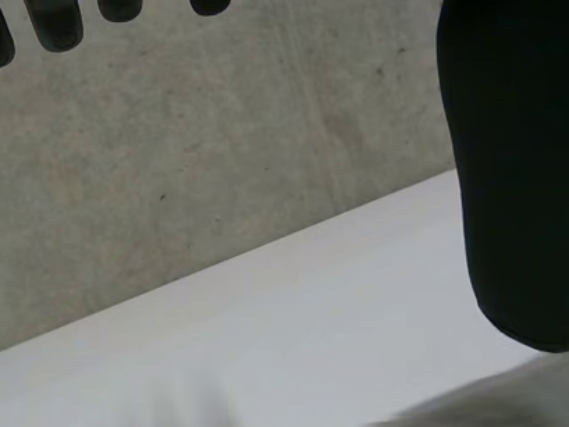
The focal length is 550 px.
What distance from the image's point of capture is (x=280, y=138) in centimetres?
67.1

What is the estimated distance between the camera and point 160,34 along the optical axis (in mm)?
610

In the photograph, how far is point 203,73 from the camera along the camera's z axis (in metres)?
0.632

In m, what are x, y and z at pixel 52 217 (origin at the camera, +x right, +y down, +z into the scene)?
(-0.264, 0.005, 0.598)

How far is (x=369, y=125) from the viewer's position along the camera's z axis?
70.6 centimetres

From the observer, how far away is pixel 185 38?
0.620 m

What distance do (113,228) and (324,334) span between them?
1.022 feet

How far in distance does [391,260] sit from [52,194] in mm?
375

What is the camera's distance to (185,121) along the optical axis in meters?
0.632

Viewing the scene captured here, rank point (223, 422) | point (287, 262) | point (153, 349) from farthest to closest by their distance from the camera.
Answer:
point (287, 262) > point (153, 349) > point (223, 422)

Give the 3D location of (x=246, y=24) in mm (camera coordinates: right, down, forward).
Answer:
(-45, -222, 640)

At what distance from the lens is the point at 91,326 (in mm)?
584

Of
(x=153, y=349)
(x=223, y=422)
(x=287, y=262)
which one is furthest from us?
(x=287, y=262)

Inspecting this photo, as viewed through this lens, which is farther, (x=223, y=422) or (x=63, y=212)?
(x=63, y=212)

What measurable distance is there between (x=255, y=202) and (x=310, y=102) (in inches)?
5.53

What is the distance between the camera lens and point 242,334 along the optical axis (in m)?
0.461

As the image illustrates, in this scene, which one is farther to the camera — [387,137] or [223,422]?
[387,137]

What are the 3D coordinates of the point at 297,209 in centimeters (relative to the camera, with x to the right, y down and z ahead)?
(1.4, -0.5, 69.0)

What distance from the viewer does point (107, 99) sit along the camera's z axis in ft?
1.972

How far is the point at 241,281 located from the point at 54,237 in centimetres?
22.2

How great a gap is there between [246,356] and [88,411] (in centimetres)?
13.2

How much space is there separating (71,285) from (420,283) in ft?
1.282

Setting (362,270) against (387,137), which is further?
(387,137)
